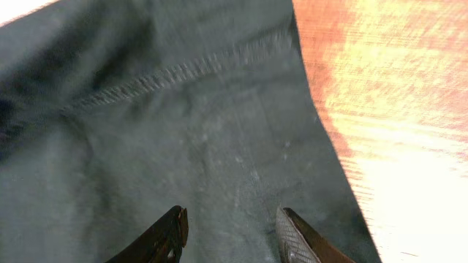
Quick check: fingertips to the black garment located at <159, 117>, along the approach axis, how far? approx. 82 millimeters
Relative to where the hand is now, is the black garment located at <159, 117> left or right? left
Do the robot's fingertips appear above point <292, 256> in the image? yes
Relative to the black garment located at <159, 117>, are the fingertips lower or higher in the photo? lower
